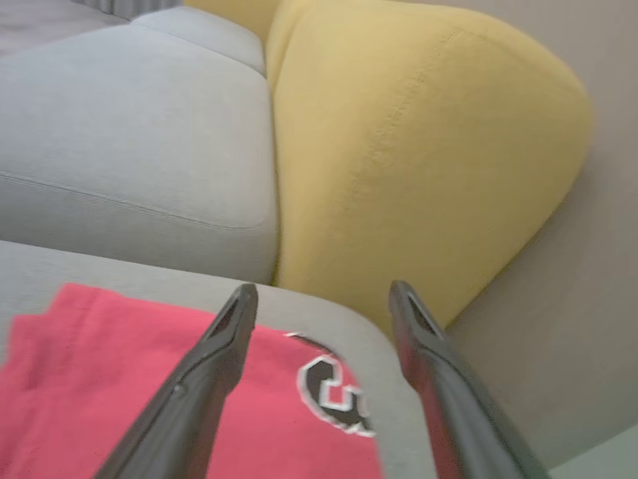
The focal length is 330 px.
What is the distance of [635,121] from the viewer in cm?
36.9

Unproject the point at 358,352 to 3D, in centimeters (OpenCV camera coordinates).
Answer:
(4.3, 12.2, 34.4)

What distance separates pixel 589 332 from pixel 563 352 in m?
0.04

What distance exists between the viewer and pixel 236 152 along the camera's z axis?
0.65m

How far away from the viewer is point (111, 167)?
1.429 feet

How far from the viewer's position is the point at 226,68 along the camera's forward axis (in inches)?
45.19

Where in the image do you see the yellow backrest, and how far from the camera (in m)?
[410,147], 0.355 m

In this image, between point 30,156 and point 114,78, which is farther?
point 114,78

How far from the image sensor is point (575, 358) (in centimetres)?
36.0

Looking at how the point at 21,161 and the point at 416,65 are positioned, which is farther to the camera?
the point at 21,161

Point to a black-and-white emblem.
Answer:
[333, 400]

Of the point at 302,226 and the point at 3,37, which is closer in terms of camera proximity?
the point at 302,226

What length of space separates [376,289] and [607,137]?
334 millimetres

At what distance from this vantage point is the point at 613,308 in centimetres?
33.8

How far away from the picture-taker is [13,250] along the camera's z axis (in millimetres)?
277

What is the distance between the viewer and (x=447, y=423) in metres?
0.06

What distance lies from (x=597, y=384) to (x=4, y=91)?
87.3 cm

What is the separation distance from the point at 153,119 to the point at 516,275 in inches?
24.88

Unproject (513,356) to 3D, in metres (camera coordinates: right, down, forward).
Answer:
(0.259, 0.155, 0.423)
